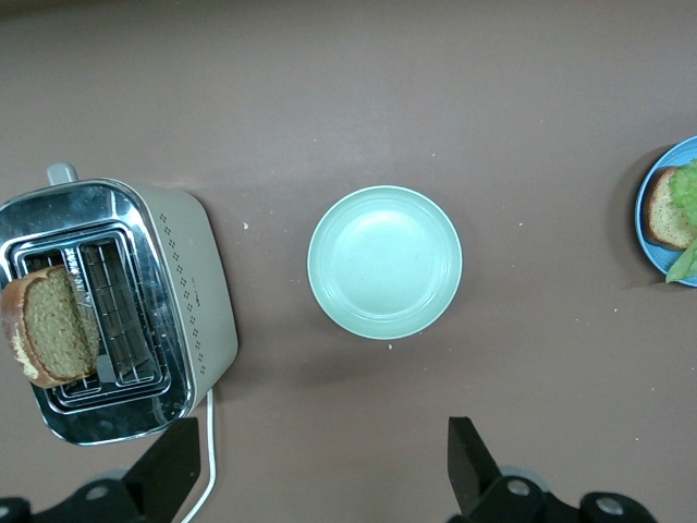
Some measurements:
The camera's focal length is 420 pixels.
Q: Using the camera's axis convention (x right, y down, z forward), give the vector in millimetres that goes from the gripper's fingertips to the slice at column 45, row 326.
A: (-254, -10, 196)
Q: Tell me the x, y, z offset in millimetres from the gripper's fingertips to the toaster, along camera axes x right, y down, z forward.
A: (-184, -79, 215)
